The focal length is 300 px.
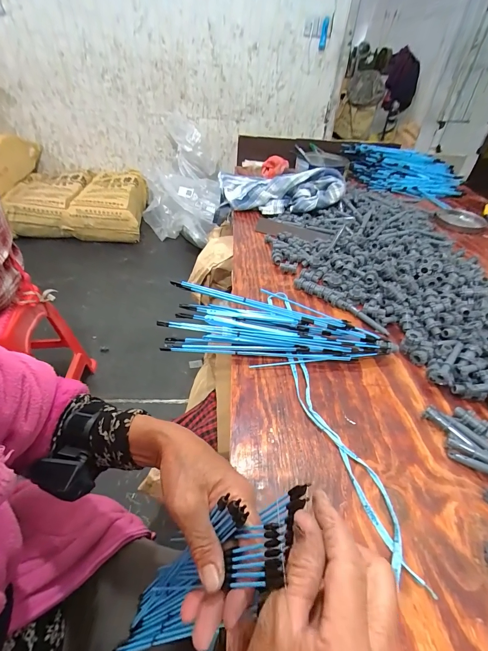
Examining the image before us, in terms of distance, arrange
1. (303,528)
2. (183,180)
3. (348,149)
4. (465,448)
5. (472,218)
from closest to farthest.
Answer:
(303,528) < (465,448) < (472,218) < (348,149) < (183,180)

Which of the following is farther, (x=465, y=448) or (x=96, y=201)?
(x=96, y=201)

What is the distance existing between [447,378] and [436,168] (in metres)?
1.231

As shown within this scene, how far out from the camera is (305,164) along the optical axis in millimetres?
1247

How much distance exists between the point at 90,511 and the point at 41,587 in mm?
142

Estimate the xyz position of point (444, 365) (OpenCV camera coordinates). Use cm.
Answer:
(29.6, 5.9, 45.0)

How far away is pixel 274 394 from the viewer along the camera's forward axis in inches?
17.21

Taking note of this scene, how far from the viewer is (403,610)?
271 millimetres

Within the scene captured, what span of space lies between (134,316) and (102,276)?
61.8 centimetres

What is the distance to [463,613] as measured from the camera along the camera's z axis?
0.893ft

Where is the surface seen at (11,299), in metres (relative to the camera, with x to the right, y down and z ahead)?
(-0.753, -0.085, 0.986)

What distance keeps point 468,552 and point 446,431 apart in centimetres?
13.4

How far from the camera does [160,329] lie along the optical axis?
169.1cm

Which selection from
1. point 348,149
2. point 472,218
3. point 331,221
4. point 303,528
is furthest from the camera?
point 348,149

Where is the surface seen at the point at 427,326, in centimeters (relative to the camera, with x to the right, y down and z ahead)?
(31.2, 0.1, 51.6)

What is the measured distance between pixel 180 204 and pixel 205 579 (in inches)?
95.26

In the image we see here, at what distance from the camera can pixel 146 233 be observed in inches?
103.54

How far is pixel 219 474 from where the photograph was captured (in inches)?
10.08

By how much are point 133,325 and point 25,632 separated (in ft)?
5.012

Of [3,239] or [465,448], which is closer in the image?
[465,448]

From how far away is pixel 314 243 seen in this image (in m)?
0.746

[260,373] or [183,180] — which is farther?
[183,180]

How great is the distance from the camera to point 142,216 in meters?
2.634
